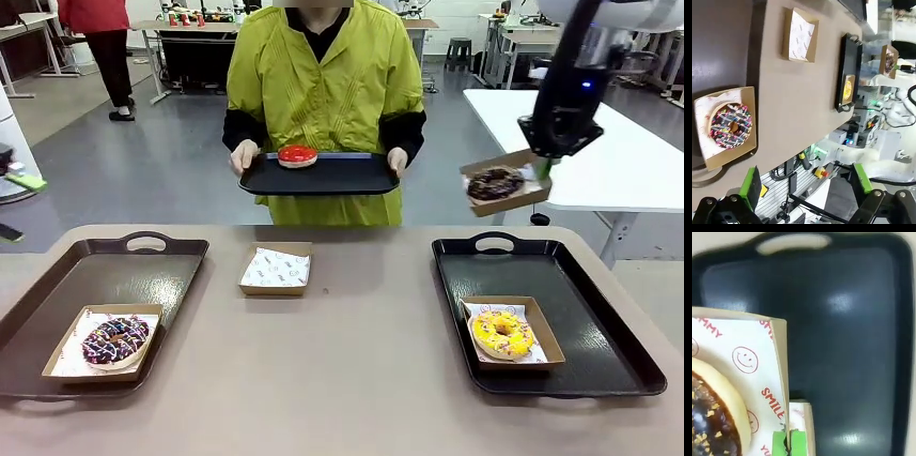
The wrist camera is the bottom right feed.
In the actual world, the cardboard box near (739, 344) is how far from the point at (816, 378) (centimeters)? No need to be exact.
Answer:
25 centimeters
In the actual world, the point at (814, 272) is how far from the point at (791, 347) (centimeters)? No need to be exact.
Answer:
10 centimeters
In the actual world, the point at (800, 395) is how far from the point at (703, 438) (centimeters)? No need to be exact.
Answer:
26 centimeters
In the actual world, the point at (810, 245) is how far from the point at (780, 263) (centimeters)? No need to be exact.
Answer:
4 centimeters
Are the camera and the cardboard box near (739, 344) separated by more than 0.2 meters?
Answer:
No
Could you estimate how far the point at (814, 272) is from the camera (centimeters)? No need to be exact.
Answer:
36 centimeters
